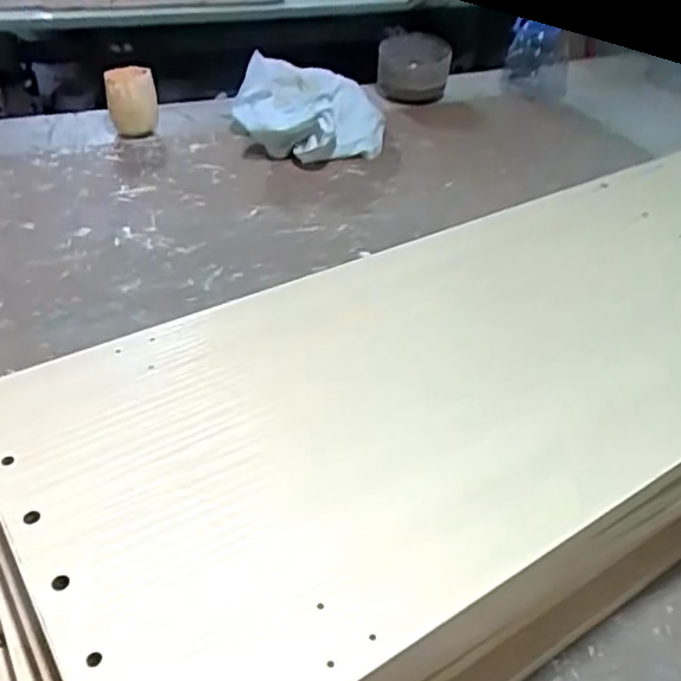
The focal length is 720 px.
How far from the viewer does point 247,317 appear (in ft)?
1.199

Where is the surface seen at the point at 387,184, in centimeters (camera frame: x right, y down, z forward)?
(5.4, -17.9, 82.0)

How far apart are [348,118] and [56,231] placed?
1.192ft

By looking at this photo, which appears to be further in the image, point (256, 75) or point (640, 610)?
point (256, 75)

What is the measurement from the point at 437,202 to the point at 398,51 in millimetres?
310

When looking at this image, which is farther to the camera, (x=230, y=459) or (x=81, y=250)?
(x=81, y=250)

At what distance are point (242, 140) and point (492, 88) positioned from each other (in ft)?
1.380

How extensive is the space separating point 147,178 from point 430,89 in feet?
1.480

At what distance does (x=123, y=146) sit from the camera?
88.8 centimetres

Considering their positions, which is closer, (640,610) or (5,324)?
(640,610)

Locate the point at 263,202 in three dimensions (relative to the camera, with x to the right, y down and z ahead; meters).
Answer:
(-0.085, -0.154, 0.795)

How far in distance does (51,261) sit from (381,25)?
137.0 centimetres

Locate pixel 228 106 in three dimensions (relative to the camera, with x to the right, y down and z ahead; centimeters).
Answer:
(-15.0, -31.4, 96.0)

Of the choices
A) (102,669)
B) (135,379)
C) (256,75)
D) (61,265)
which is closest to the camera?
(102,669)

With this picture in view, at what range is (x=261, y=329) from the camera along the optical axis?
1.173 ft

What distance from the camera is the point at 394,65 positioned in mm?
1012

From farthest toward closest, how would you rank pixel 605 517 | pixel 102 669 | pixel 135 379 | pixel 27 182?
pixel 27 182, pixel 135 379, pixel 605 517, pixel 102 669

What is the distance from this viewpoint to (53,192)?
31.53 inches

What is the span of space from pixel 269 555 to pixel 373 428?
73 millimetres

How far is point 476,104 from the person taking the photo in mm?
1052

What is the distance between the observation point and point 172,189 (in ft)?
2.656

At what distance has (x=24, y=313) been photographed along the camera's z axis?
623 mm

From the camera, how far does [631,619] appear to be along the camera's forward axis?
1.386 feet
